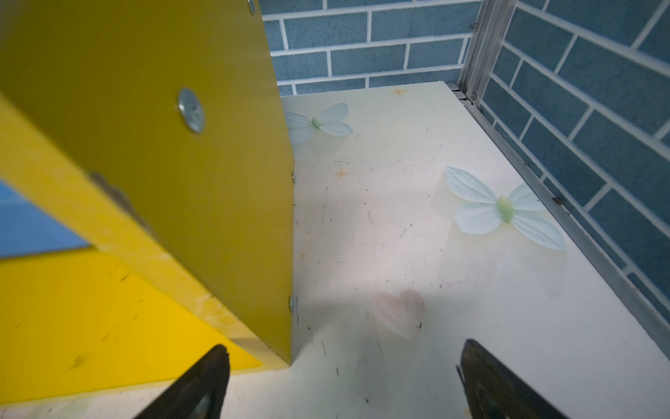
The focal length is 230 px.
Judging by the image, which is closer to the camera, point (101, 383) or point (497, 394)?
point (497, 394)

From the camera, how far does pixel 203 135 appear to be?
0.07m

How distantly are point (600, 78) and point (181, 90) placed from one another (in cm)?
35.1

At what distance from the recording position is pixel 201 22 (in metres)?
0.08

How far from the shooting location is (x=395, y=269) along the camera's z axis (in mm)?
187

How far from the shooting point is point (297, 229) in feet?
0.70

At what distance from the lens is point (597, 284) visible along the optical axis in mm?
178

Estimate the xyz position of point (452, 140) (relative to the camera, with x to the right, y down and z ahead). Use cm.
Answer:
(13.6, -8.9, 28.6)

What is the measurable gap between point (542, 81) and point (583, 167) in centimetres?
11.4

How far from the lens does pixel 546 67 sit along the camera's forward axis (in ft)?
0.93

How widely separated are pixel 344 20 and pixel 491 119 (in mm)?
273

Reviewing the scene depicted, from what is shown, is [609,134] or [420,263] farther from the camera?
[609,134]

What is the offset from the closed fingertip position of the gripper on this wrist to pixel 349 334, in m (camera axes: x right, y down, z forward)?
(0.007, 0.022, 0.064)

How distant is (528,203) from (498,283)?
0.308ft

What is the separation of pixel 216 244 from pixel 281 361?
92 mm

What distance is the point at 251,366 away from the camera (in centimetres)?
14.4

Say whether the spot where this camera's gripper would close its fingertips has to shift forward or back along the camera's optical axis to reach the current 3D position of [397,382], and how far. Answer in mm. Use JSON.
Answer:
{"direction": "forward", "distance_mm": 48}

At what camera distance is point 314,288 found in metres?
0.18

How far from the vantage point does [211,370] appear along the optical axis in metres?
0.09

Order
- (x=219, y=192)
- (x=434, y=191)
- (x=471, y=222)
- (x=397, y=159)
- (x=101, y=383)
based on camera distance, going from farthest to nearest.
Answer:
(x=397, y=159)
(x=434, y=191)
(x=471, y=222)
(x=101, y=383)
(x=219, y=192)

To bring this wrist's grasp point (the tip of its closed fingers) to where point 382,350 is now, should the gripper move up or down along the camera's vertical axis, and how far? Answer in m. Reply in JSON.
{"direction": "down", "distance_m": 0.029}

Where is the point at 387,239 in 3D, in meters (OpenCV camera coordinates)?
(0.040, 0.017, 0.204)

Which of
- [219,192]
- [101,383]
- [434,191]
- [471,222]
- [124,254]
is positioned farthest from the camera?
[434,191]

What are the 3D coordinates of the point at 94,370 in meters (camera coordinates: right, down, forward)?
(-0.153, 0.087, 0.146)

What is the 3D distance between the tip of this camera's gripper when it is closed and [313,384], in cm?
6.8

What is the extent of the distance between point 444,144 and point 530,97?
14.5 centimetres

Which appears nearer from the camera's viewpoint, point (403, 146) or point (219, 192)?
point (219, 192)
